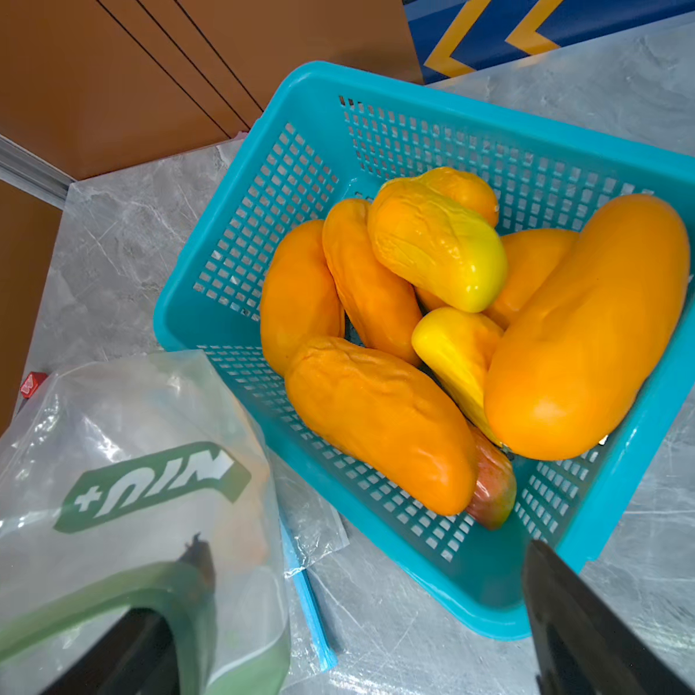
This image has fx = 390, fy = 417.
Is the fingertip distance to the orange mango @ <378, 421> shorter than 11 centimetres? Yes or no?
no

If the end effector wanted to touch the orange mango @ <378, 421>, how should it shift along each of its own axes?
right 0.4 centimetres, down 6.5 centimetres, forward 13.5 centimetres

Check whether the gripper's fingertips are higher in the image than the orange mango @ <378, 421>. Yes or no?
no

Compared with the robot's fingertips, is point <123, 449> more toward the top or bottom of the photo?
top

